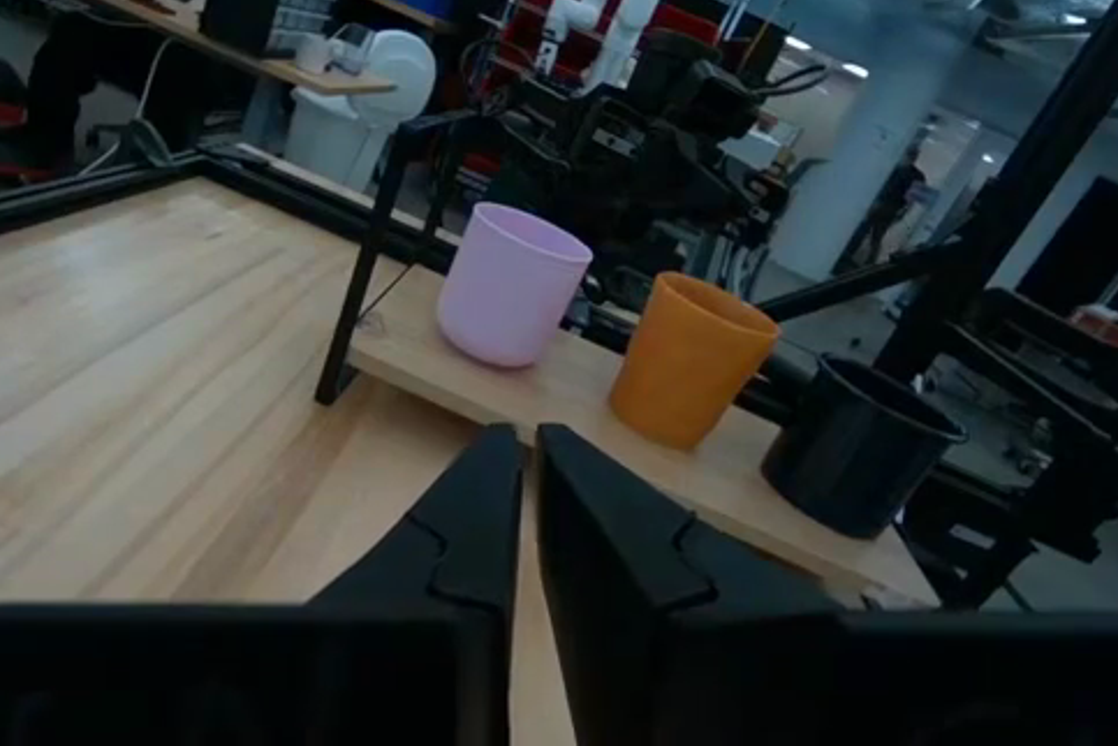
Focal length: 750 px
For horizontal centring in the image, the black mug at pixel <850, 457> has to move to the left.
The way the black mug at pixel <850, 457> must go, vertically in the frame, to land at the orange mug at pixel <702, 341> is up.
